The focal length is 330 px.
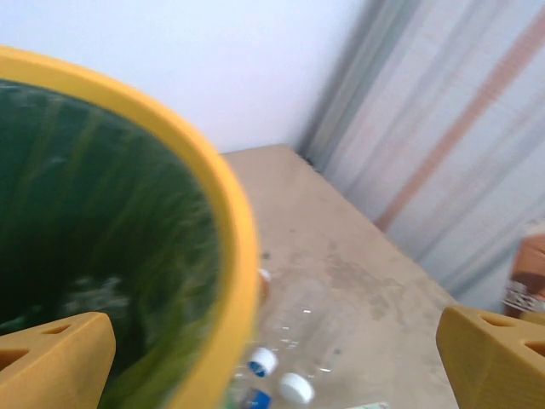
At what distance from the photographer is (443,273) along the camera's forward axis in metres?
0.752

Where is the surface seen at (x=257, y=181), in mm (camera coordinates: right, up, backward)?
(-25, 47, -738)

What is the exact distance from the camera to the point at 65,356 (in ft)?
0.250

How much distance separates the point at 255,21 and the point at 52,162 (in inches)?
18.01

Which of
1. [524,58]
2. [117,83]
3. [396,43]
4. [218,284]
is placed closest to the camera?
[218,284]

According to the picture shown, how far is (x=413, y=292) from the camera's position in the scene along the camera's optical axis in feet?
2.133

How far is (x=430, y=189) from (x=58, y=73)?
0.718 m

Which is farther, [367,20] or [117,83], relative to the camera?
[367,20]

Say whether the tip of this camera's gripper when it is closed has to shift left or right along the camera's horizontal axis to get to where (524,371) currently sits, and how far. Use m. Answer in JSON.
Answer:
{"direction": "right", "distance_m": 0.047}

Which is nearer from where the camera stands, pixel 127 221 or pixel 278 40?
pixel 127 221

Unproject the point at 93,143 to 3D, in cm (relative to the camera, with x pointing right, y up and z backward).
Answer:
(-13.2, 4.4, -24.7)

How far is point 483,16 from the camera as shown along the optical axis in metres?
0.597

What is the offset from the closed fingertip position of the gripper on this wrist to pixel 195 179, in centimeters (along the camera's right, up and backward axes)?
(-4.9, 4.9, -12.4)

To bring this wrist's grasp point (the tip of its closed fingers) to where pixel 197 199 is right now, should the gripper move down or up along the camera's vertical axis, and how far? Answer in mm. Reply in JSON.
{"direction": "up", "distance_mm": 36}

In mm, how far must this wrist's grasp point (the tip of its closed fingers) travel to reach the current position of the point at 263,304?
432

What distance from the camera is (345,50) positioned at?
0.792 meters

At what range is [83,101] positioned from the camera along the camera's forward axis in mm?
234

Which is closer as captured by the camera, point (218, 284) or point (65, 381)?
point (65, 381)

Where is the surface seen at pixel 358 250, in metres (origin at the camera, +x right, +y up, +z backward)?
(0.184, -0.100, -0.685)

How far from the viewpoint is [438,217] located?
733mm

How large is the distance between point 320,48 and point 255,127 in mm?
228

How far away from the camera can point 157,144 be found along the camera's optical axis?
0.234 meters

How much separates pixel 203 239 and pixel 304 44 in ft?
2.031

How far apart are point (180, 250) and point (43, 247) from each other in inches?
6.40

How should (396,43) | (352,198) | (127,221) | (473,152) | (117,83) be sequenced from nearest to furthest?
1. (117,83)
2. (127,221)
3. (473,152)
4. (396,43)
5. (352,198)

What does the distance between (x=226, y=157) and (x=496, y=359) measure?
722 millimetres

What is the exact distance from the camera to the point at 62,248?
0.302 m
